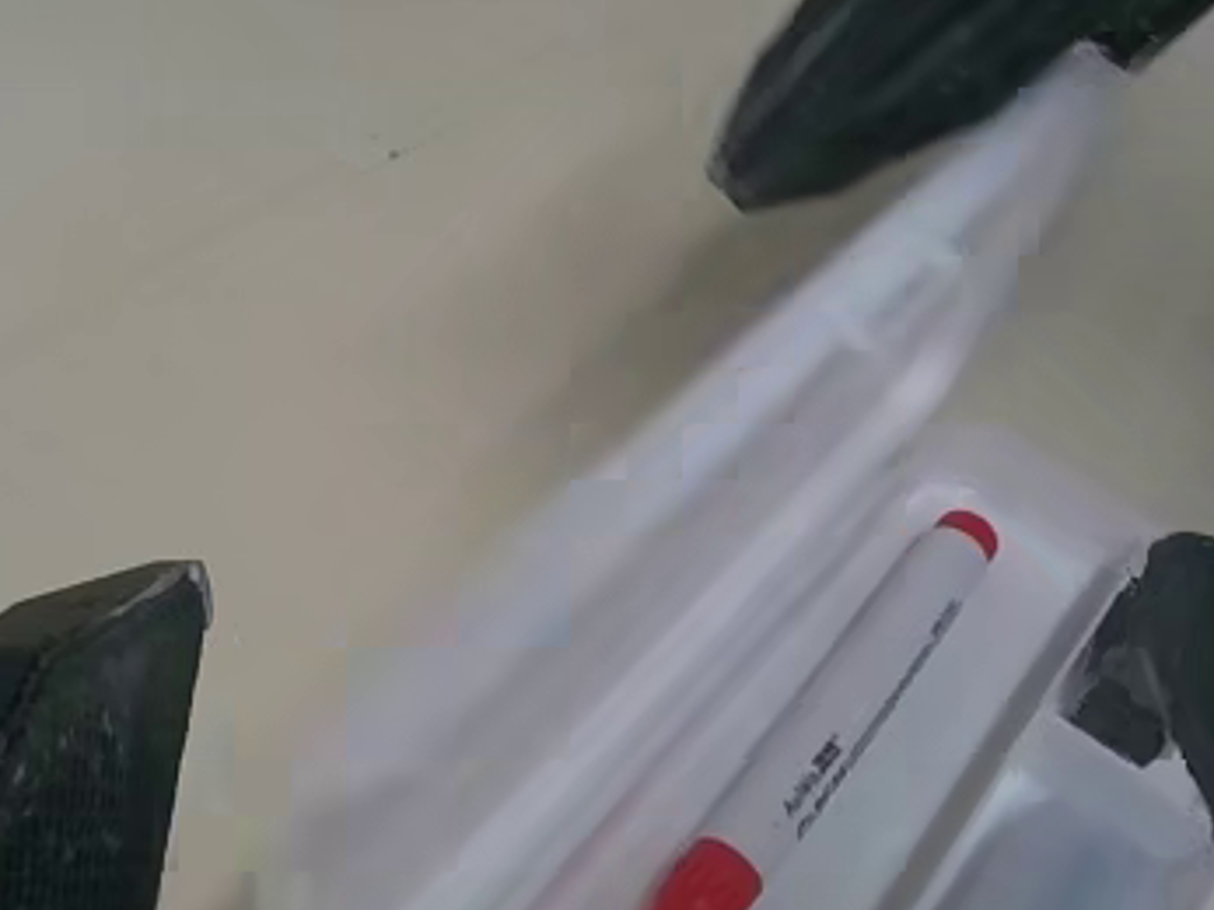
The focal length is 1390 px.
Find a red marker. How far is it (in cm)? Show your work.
Position in the image: (806, 757)
Opposite edges: (760, 749), (832, 799)
Apparent span = sqrt((832 - 760)**2 + (799 - 749)**2) = 88 px
Physical span ~ 1.6 cm
Distance from the camera = focal length * physical span / apparent span = 1390 * 1.6 / 88 = 25.3 cm
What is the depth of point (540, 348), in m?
0.313
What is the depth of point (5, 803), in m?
0.067
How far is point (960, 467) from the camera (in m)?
0.310
